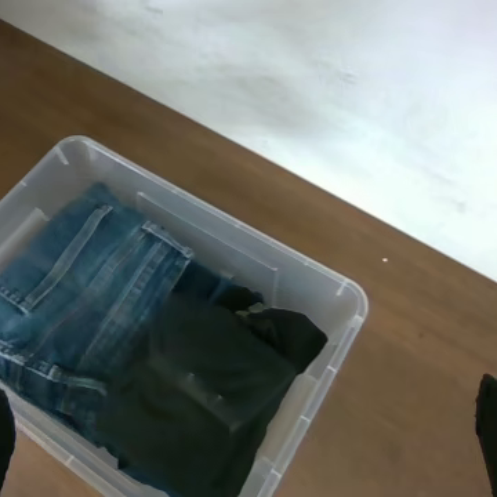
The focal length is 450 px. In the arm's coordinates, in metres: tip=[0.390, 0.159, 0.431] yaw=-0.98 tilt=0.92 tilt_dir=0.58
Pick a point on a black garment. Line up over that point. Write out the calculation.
Black garment: pixel (193, 402)
Spot straight below the gripper: (219, 466)
Offset right in the image ≈ -0.022 m
Offset up in the image ≈ 0.047 m
Image right, in the arm's axes = (cos(yaw), sin(yaw)) = (cos(-0.98), sin(-0.98)) = (0.557, -0.830)
Image up, in the arm's axes = (-sin(yaw), cos(yaw)) = (0.830, 0.557)
Move = offset right × image right + offset up × image up = -0.022 × (0.557, -0.830) + 0.047 × (0.830, 0.557) = (0.027, 0.044) m
Target = tip + move = (0.390, 0.159) + (0.027, 0.044) = (0.417, 0.203) m
Distance to move = √(0.027² + 0.044²) = 0.052 m
Lined up to begin with (within 0.02 m)? 0.052 ≥ 0.02, so no
